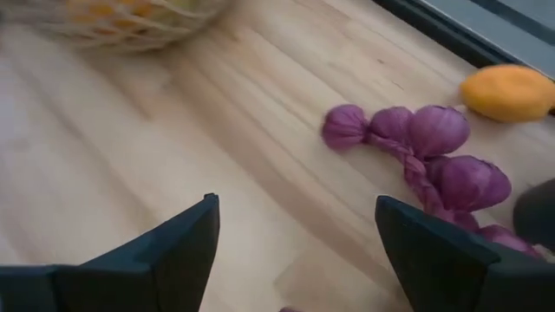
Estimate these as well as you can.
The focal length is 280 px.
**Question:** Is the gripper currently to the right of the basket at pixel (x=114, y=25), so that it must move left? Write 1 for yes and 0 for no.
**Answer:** 1

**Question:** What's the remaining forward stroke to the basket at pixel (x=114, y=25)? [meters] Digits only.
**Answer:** 0.210

